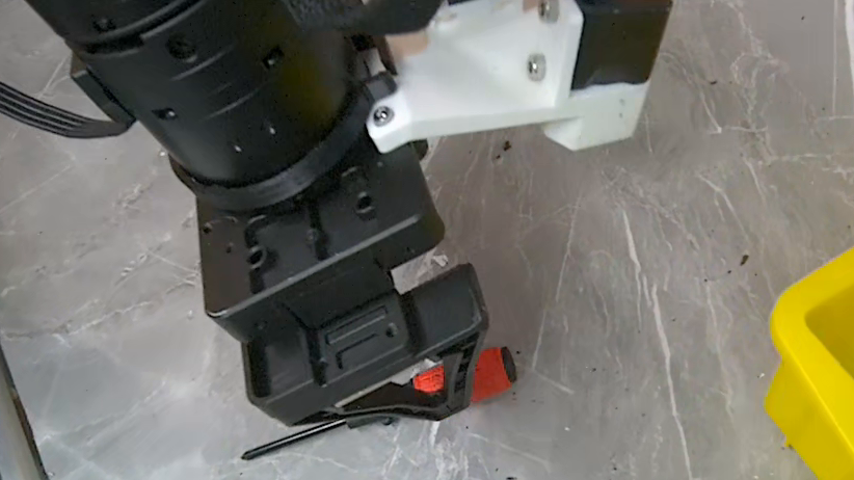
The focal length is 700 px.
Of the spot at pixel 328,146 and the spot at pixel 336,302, the spot at pixel 336,302 is lower.
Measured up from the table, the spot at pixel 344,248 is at 13cm.
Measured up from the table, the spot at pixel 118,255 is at 0cm.
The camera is 28cm above the table.
